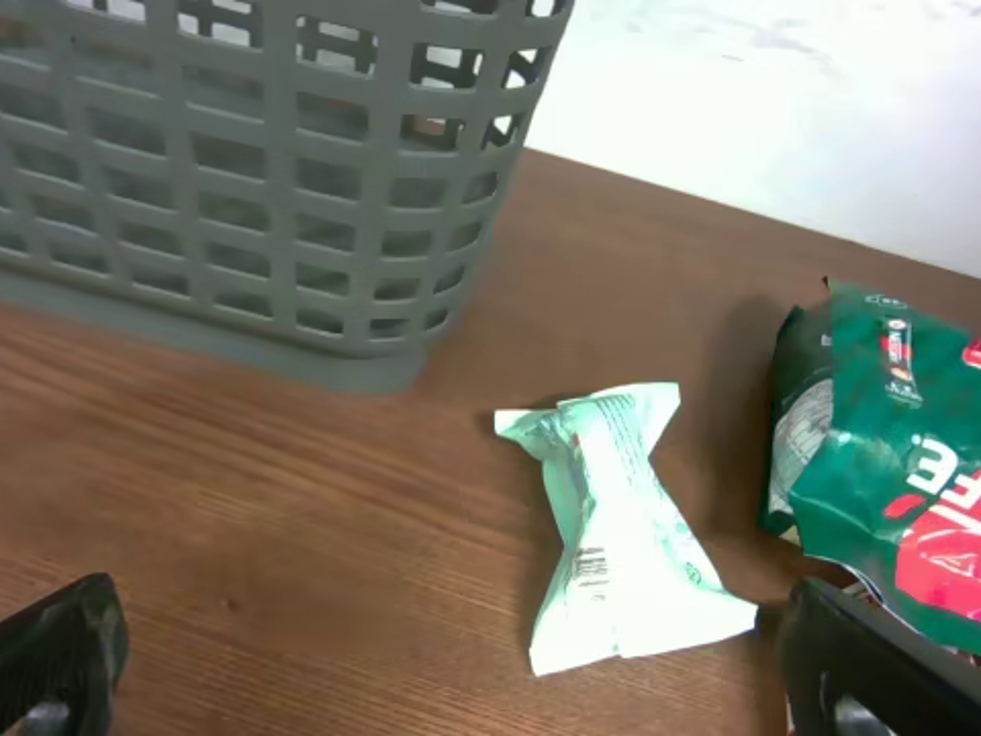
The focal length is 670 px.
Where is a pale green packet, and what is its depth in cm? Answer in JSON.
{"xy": [638, 602], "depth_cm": 23.4}
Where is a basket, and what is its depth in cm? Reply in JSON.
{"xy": [199, 172], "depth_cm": 24.2}
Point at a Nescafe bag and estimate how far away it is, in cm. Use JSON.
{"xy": [943, 471], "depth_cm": 26.7}
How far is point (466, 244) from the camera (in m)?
0.276
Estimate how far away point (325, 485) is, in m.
0.285
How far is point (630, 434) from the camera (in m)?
0.274
